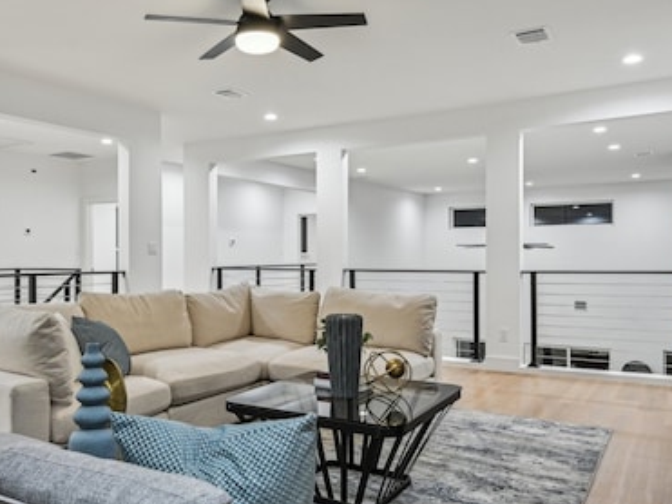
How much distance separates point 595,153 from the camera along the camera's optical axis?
28.2 ft

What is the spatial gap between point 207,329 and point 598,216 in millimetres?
9597

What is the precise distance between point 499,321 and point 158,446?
17.5ft

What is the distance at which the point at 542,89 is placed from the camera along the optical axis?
5791 millimetres

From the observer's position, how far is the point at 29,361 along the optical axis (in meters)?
2.84

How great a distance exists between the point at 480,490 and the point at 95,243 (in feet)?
25.5

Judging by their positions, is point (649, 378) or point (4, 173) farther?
point (4, 173)

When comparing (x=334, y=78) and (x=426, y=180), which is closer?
(x=334, y=78)

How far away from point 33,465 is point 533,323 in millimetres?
5851

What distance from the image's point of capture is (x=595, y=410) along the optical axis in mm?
4720

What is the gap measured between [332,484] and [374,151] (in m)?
5.12

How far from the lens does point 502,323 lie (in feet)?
20.4

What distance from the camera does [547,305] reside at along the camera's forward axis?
12224 millimetres

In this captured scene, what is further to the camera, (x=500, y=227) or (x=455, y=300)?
(x=455, y=300)

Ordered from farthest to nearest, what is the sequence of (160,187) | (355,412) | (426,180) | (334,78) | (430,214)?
(430,214) → (426,180) → (160,187) → (334,78) → (355,412)

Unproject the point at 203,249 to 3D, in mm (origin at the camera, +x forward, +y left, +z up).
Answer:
(7969, 1663, 35)

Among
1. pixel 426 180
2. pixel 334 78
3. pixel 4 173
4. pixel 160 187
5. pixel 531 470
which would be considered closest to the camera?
pixel 531 470

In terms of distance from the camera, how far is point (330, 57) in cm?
484

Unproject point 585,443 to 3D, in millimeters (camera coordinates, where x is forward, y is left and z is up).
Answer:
(3894, -1444, -1113)

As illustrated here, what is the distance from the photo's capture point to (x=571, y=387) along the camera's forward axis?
5.53 metres

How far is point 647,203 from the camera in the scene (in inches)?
464

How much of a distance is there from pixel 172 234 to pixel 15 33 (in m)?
5.22

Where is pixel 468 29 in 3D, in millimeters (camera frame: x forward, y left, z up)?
(4277, -849, 1442)
